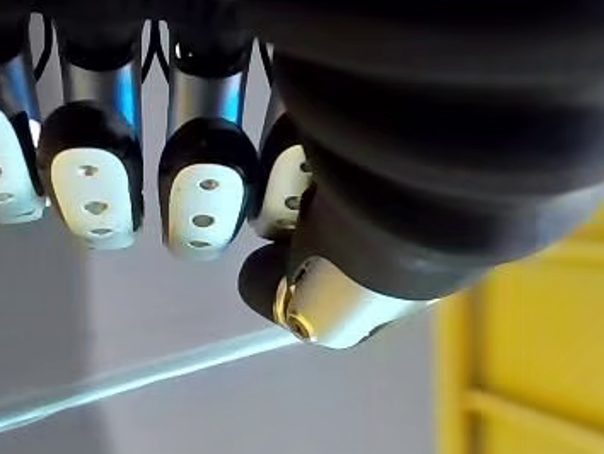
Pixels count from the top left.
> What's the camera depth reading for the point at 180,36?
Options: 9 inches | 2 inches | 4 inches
4 inches
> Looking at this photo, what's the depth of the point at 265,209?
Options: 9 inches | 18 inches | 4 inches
4 inches
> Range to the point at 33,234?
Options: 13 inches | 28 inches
28 inches
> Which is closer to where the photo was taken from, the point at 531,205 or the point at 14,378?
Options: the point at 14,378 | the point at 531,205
the point at 531,205
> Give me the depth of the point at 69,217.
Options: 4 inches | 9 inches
4 inches
